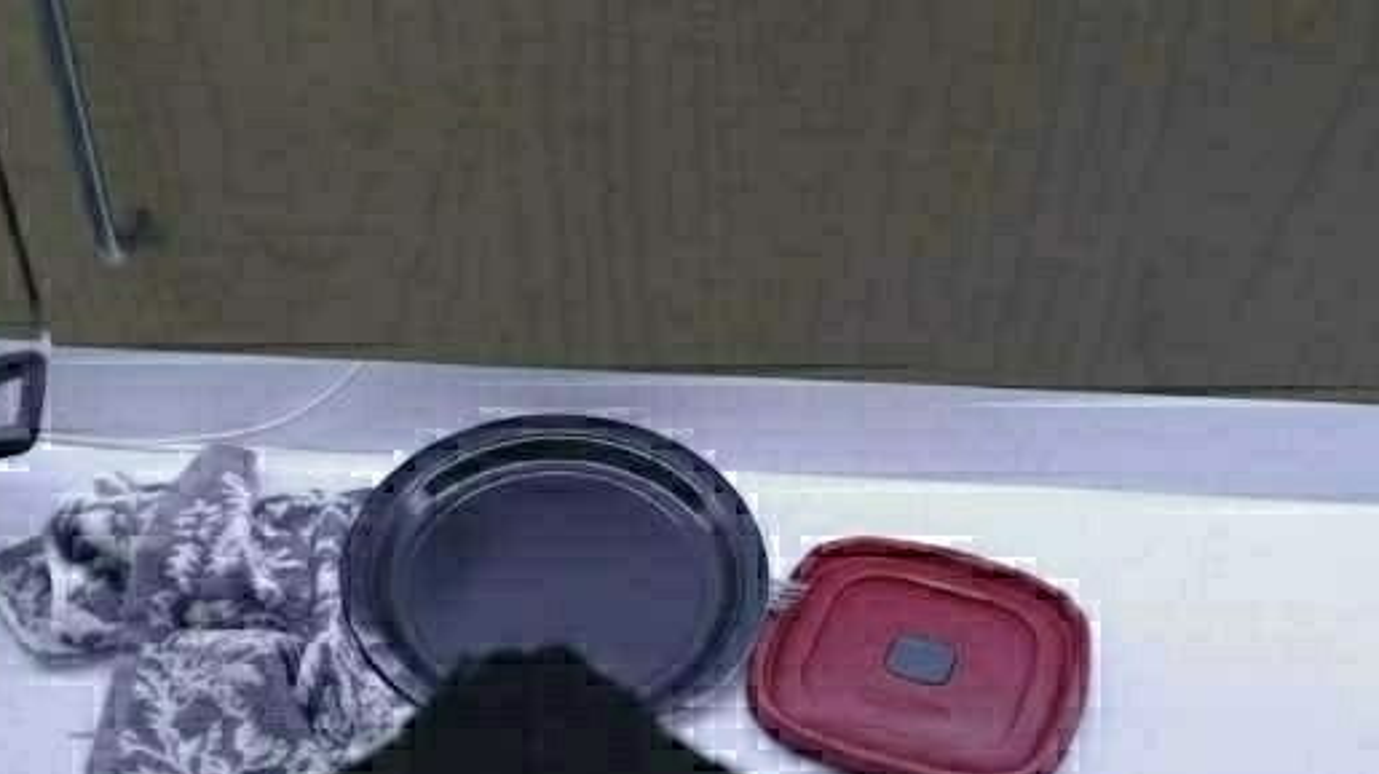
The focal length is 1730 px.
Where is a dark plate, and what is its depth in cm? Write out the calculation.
Position in the image: (555, 561)
Endpoints: (344, 552), (767, 561)
Span in the image = √((767 - 344)² + (561 - 552)²) = 423 px
Actual span ≈ 21.3 cm
Depth = focal length · actual span / span in the image = 1730 · 21.3 / 423 = 87.1 cm
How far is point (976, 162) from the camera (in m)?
0.446
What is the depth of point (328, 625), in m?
0.822
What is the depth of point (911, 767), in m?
0.785
